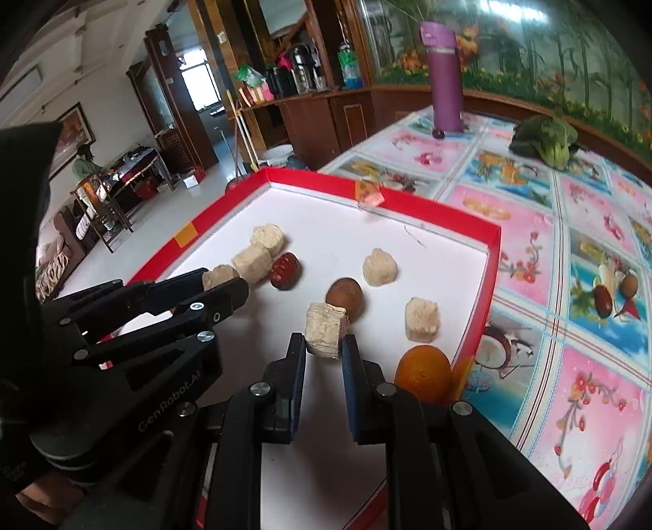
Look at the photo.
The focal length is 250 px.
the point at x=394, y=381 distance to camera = 116 mm.
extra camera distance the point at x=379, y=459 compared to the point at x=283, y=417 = 30 mm.
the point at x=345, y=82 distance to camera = 1097 mm.
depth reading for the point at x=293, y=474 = 100 mm.
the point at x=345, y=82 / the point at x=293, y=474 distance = 1558 mm.
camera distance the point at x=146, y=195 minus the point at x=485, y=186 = 2790 mm.
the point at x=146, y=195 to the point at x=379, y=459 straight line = 4238 mm.
